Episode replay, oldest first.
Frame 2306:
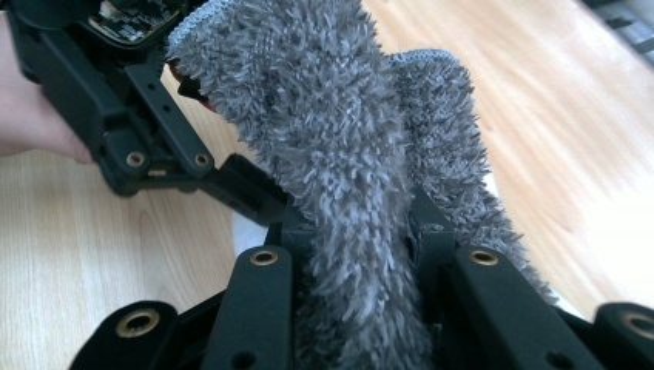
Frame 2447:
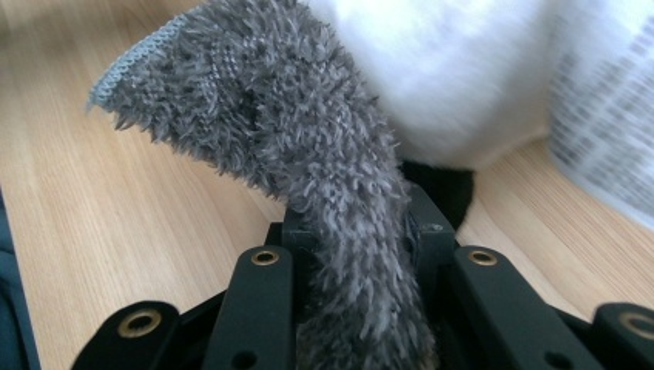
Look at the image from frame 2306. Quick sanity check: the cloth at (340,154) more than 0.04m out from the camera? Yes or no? yes
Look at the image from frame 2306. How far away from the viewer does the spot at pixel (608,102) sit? ~0.301m
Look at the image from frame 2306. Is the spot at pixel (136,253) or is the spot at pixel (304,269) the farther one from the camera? the spot at pixel (136,253)
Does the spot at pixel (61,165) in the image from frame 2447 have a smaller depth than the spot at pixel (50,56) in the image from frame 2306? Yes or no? no
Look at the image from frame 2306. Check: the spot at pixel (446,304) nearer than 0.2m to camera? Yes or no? yes
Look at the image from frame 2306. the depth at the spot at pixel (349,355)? ~0.071m
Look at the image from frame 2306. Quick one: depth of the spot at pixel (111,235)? ~0.237m
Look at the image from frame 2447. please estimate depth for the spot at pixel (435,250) ~0.076m
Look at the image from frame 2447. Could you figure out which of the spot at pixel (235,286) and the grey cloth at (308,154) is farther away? the grey cloth at (308,154)
